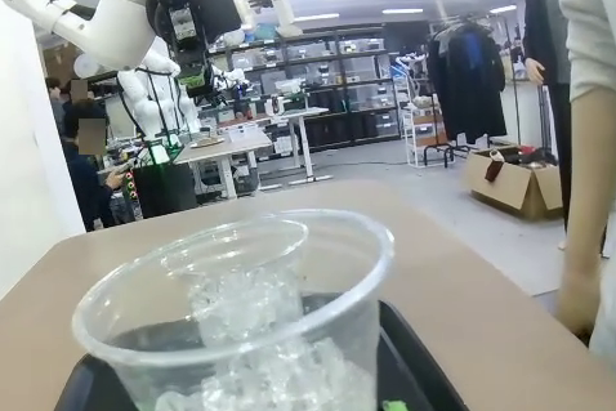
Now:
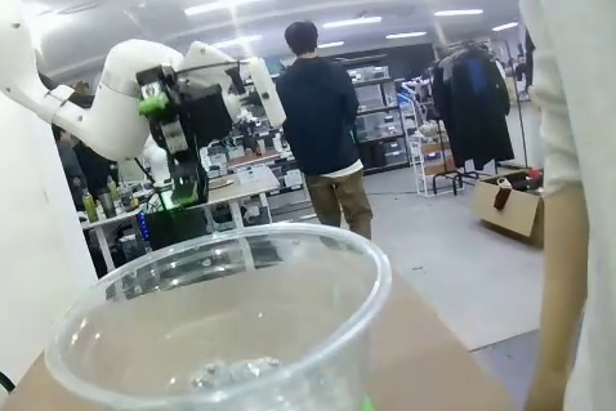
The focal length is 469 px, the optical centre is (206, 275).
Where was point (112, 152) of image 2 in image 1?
[113, 60]
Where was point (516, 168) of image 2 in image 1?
[508, 144]
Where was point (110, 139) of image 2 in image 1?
[111, 48]
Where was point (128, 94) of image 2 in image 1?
[133, 1]
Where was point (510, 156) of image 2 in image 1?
[503, 132]
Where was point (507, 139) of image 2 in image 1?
[500, 115]
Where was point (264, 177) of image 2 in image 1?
[256, 135]
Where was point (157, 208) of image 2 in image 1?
[147, 162]
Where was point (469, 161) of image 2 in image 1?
[462, 135]
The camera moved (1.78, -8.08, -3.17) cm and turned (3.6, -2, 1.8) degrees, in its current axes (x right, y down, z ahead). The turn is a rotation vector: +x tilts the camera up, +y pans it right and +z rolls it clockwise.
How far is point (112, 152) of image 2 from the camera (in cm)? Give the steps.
Same point in image 1: (113, 60)
Lens distortion: too large to triangulate
Estimated depth ≈ 67.0 cm
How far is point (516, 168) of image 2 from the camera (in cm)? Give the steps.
Same point in image 1: (508, 144)
Lens distortion: too large to triangulate
Estimated depth ≈ 356.5 cm
